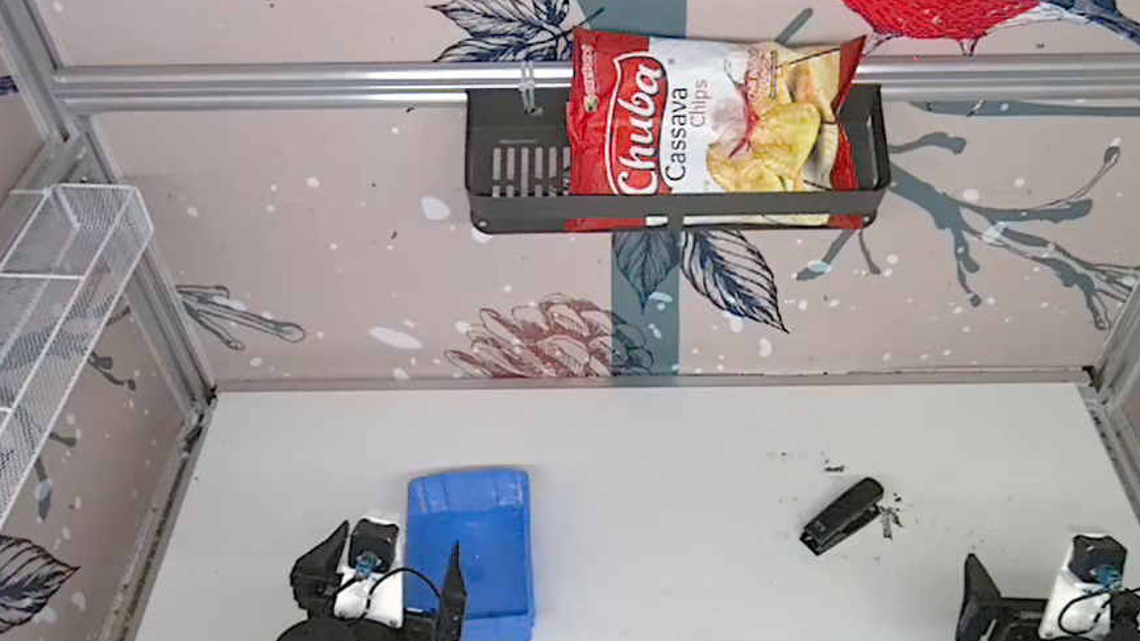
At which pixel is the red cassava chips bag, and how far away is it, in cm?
(669, 130), 89.3 cm
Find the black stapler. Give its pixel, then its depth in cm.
(856, 508), 106.0 cm
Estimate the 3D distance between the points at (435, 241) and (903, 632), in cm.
68.0
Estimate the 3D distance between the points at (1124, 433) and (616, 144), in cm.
78.9
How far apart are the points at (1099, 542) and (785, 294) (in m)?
0.559
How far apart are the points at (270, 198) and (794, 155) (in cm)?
58.3
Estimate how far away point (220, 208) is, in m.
1.085
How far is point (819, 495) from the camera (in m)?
1.104
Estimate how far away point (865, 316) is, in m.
1.209
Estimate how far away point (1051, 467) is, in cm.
115.1
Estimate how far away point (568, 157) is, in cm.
94.3
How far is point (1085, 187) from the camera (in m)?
1.070
